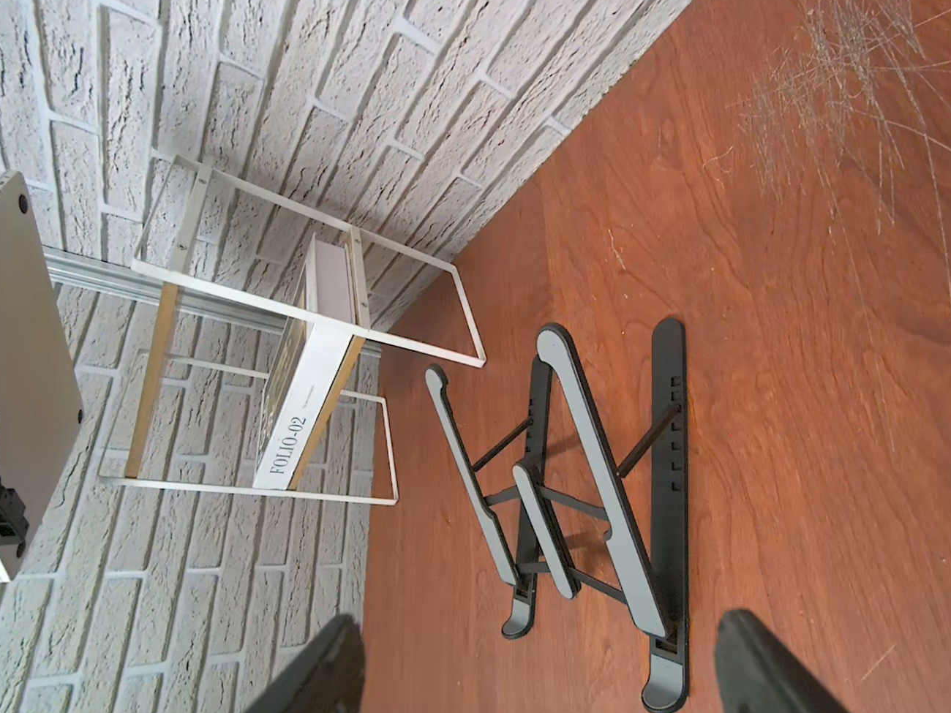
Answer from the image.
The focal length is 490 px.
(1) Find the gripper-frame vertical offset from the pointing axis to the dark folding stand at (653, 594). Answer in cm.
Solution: down: 18.6
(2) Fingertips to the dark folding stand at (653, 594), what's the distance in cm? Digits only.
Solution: 25.8
